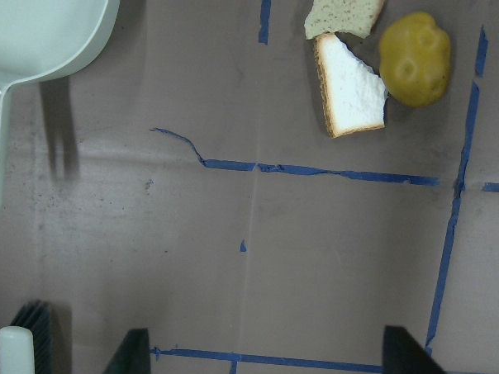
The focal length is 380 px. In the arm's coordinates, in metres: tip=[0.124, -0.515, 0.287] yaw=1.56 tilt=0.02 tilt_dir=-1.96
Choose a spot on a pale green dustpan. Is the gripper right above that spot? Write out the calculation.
Pale green dustpan: at (24, 40)
Going straight down, the gripper lands at: (251, 221)
Gap right in the image ~ -0.246 m
Gap up in the image ~ 0.209 m
Image right, in the arm's axes = (cos(yaw), sin(yaw)) = (cos(1.56), sin(1.56)) = (0.011, 1.000)
Image up, in the arm's axes = (-sin(yaw), cos(yaw)) = (-1.000, 0.011)
Move = gap right * image right + gap up * image up = -0.246 * (0.011, 1.000) + 0.209 * (-1.000, 0.011) = (-0.212, -0.244) m
Target = tip + move = (0.124, -0.515) + (-0.212, -0.244) = (-0.088, -0.759) m
Length of the move = sqrt((-0.212)**2 + (-0.244)**2) = 0.323 m
Lined up (within 0.02 m)? 0.323 >= 0.02, so no
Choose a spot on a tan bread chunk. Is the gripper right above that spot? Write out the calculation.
Tan bread chunk: at (354, 16)
Going straight down, the gripper lands at: (251, 221)
Gap right in the image ~ 0.113 m
Gap up in the image ~ 0.218 m
Image right, in the arm's axes = (cos(yaw), sin(yaw)) = (cos(1.56), sin(1.56)) = (0.011, 1.000)
Image up, in the arm's axes = (-sin(yaw), cos(yaw)) = (-1.000, 0.011)
Move = gap right * image right + gap up * image up = 0.113 * (0.011, 1.000) + 0.218 * (-1.000, 0.011) = (-0.217, 0.115) m
Target = tip + move = (0.124, -0.515) + (-0.217, 0.115) = (-0.093, -0.400) m
Length of the move = sqrt((-0.217)**2 + 0.115**2) = 0.246 m
Lined up (within 0.02 m)? 0.246 >= 0.02, so no
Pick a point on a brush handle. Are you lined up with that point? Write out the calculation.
Brush handle: at (15, 338)
Going straight down, the gripper lands at: (251, 221)
Gap right in the image ~ -0.263 m
Gap up in the image ~ -0.117 m
Image right, in the arm's axes = (cos(yaw), sin(yaw)) = (cos(1.56), sin(1.56)) = (0.011, 1.000)
Image up, in the arm's axes = (-sin(yaw), cos(yaw)) = (-1.000, 0.011)
Move = gap right * image right + gap up * image up = -0.263 * (0.011, 1.000) + (-0.117) * (-1.000, 0.011) = (0.114, -0.264) m
Target = tip + move = (0.124, -0.515) + (0.114, -0.264) = (0.238, -0.779) m
Length of the move = sqrt(0.114**2 + (-0.264)**2) = 0.288 m
Lined up (within 0.02 m)? 0.288 >= 0.02, so no
